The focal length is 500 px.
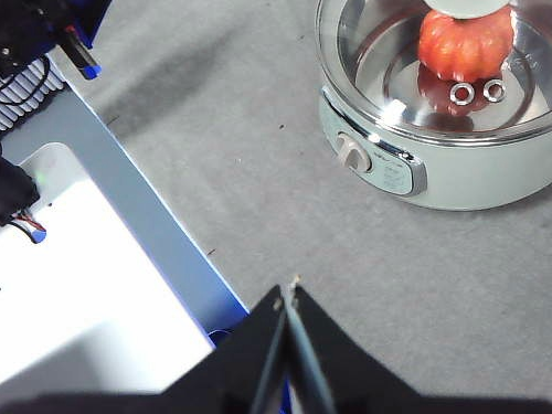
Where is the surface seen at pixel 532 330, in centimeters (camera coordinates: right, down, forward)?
(21.4, 10.3, 41.3)

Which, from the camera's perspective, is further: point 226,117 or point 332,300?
point 226,117

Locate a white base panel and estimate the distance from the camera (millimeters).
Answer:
(48, 304), 533 millimeters

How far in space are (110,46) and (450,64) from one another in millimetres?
440

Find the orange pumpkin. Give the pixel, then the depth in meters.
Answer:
(463, 43), 0.417 meters

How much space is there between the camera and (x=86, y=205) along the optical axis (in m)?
0.575

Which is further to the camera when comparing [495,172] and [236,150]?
[236,150]

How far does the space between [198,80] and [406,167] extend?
31.8 cm

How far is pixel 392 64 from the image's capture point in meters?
0.511

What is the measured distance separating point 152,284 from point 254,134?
0.639 ft

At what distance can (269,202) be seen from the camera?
51.7 cm

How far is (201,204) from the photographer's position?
0.532 metres

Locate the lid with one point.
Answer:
(367, 4)

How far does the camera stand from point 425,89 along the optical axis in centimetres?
48.6

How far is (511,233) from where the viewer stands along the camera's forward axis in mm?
448

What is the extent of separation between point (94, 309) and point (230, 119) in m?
0.251

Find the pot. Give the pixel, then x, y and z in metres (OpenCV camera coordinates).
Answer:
(455, 174), at (0.139, -0.025, 0.383)

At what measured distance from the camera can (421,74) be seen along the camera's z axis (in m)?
0.488

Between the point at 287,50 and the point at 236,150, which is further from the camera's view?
the point at 287,50

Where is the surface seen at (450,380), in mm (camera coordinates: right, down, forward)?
(145, 144, 413)

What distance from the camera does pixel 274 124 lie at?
55.4cm
